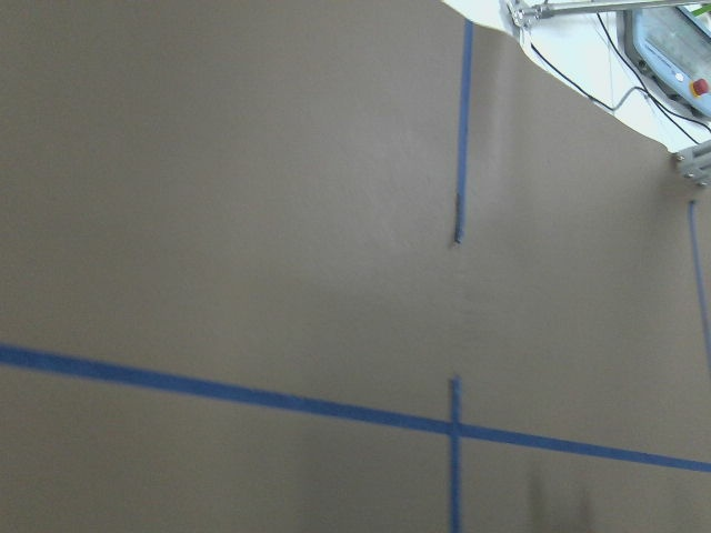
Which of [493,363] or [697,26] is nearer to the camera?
[493,363]

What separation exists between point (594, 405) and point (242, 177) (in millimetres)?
388

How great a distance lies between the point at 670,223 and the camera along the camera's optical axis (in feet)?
2.137

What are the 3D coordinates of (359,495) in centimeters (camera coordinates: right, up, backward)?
(0.2, -15.3, -35.0)

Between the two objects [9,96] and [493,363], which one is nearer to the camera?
[9,96]

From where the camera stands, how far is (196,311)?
323 mm

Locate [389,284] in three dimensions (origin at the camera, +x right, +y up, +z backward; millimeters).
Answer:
(26, -12, -404)

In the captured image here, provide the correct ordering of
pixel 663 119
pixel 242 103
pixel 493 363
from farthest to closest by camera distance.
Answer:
1. pixel 663 119
2. pixel 493 363
3. pixel 242 103

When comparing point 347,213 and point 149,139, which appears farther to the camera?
point 347,213

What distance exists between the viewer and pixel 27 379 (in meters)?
0.271

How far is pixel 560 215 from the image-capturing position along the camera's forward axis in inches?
21.16

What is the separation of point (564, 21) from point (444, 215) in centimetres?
56.9

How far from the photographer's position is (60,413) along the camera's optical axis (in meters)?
0.275

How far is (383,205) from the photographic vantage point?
1.374 feet

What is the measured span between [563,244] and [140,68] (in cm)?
41.5

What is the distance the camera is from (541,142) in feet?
1.802

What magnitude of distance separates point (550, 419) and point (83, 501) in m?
0.368

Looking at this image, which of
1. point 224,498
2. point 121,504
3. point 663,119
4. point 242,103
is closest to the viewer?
point 121,504

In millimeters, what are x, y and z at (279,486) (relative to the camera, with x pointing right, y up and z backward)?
(-48, -136, -324)

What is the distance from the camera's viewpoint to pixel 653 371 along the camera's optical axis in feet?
1.827

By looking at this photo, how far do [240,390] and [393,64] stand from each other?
311mm

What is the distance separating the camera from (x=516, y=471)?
1.394ft

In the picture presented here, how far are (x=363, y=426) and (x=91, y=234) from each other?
0.216m
